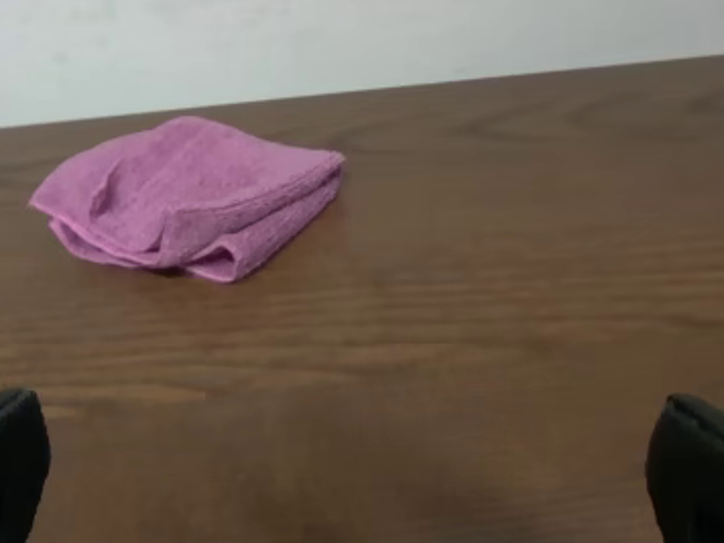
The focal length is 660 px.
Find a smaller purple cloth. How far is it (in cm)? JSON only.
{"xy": [210, 212], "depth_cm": 39.0}
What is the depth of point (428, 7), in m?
0.629
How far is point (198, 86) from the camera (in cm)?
63.7
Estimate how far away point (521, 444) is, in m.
0.288
